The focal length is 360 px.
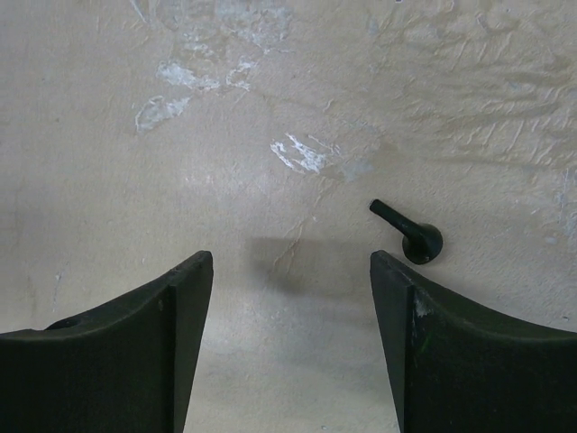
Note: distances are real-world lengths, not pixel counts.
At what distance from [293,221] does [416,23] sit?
0.093 meters

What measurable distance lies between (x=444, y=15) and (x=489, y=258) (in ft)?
0.311

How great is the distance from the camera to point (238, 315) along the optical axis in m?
0.176

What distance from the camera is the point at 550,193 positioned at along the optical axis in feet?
0.428

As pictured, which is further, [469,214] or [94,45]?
[94,45]

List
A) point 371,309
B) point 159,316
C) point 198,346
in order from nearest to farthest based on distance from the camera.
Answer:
point 159,316
point 198,346
point 371,309

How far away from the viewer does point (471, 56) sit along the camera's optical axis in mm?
131

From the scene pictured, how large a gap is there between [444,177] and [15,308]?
0.262 metres

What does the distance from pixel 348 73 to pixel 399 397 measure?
122 mm

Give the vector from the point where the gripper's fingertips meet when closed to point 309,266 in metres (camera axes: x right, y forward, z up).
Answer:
(0.008, 0.012, -0.005)

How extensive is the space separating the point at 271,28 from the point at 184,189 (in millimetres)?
84

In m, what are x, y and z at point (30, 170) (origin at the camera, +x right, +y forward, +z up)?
(-0.153, 0.202, 0.029)

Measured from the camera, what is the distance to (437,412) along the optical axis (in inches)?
3.23

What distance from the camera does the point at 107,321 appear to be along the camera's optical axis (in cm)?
7.6

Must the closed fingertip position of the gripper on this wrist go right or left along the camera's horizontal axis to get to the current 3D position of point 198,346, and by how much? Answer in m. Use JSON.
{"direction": "left", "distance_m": 0.034}

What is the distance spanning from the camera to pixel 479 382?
2.49 inches

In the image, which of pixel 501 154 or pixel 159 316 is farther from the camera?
pixel 501 154

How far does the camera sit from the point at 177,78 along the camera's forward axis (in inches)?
6.58

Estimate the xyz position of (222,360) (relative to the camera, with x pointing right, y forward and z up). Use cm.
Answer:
(-3.8, 18.3, -7.2)

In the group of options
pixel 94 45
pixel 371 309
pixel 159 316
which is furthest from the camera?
pixel 94 45

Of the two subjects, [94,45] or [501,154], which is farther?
[94,45]

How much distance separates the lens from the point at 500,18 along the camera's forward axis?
0.127 meters

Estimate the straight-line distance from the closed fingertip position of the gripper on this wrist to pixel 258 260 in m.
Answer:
0.025

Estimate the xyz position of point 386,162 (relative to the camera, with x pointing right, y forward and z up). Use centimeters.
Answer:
(3.8, 14.6, 2.4)

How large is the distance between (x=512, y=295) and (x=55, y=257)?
23.8 centimetres

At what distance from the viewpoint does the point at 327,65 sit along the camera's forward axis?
5.78 inches

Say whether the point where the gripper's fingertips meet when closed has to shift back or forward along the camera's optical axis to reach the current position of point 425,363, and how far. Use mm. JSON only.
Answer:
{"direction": "back", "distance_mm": 61}
